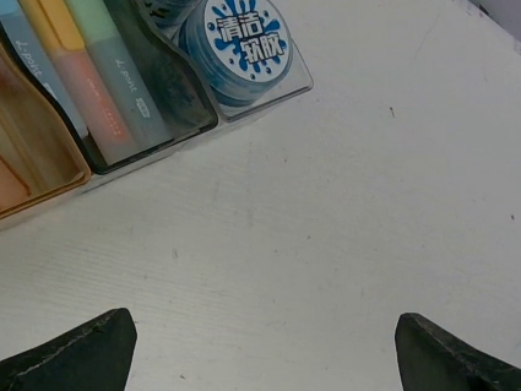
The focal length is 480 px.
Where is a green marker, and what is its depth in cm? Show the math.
Location: (110, 55)
Edge pixels: (95, 63), (126, 48)
Apparent size = √((126 − 95)² + (63 − 48)²) = 34 px
True size ≈ 2.1 cm
Depth = focal length × true size ÷ apparent size = 480 × 2.1 ÷ 34 = 29.6 cm
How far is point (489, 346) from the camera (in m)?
0.497
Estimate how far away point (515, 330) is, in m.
0.525
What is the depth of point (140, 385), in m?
0.298
